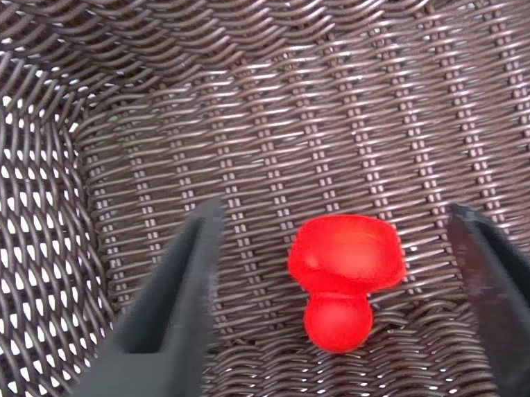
[INFO] width of the red rubber duck at (346, 251) in scene: 0.039 m
[INFO] the red rubber duck at (346, 251) distance from viewpoint: 0.166 m
